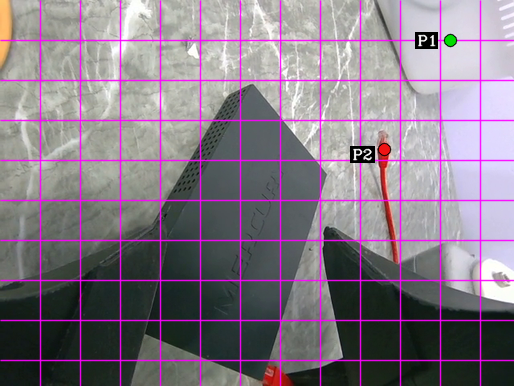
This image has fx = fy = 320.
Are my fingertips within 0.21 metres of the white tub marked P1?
No
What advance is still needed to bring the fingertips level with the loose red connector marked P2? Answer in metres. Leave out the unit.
0.177
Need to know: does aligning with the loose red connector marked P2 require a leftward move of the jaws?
No
